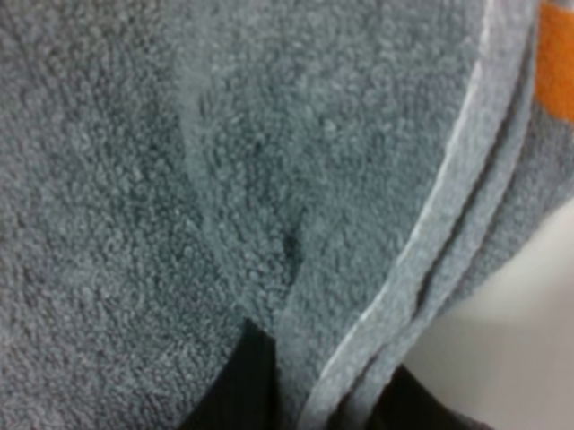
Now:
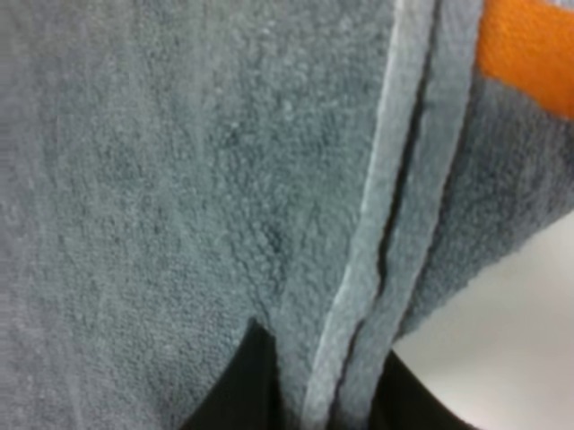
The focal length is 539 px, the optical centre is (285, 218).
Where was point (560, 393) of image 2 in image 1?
out of view
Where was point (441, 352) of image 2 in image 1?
out of view
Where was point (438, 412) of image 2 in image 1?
on the gripper
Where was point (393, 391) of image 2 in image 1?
on the gripper
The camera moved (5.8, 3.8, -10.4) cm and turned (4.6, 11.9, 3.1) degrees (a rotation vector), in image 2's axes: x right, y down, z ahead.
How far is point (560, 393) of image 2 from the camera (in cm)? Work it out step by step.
Match in image 1: out of view, so can't triangulate
Depth ≈ 25.1 cm
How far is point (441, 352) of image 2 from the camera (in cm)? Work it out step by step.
Match in image 1: out of view, so can't triangulate
Depth ≈ 23.9 cm
